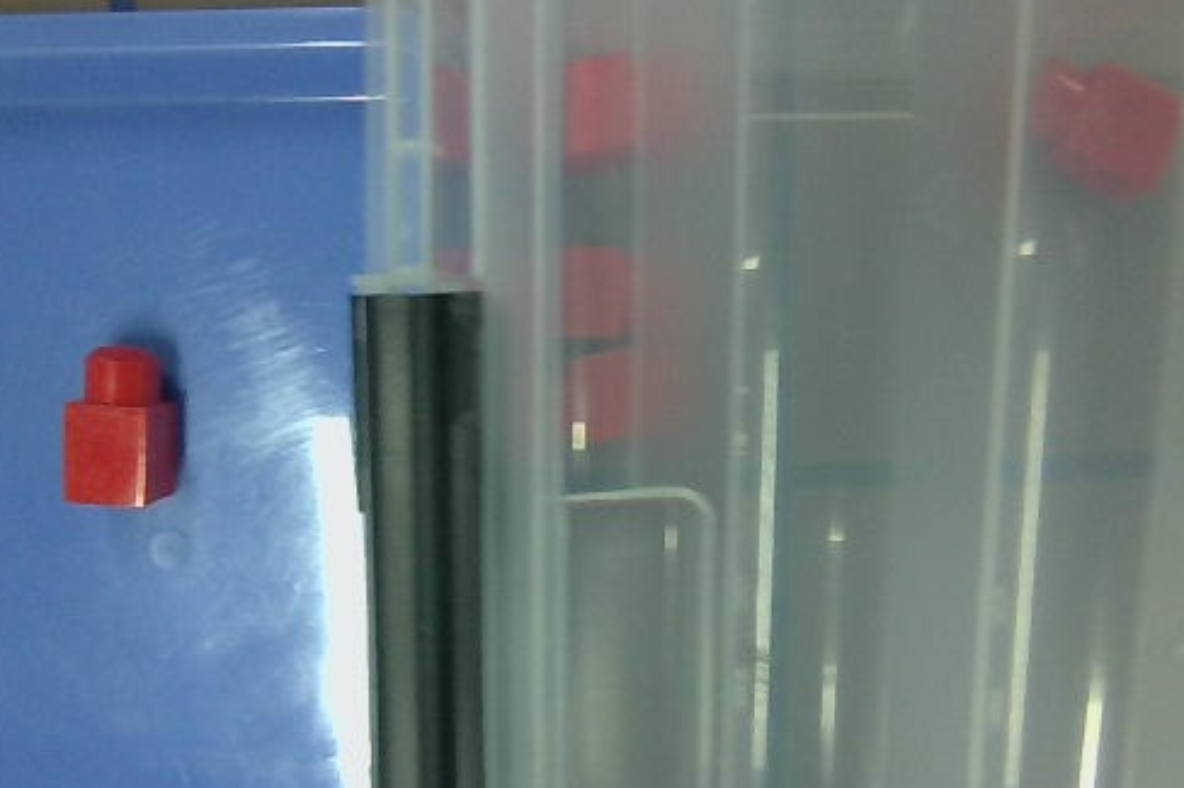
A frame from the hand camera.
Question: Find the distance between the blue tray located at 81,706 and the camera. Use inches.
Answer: 17.8 inches

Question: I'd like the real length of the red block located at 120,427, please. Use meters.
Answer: 0.057 meters

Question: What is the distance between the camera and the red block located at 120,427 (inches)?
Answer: 15.9 inches

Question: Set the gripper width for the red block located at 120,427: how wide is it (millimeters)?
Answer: 40 millimeters

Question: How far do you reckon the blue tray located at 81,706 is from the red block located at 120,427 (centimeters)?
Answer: 12.4 centimeters

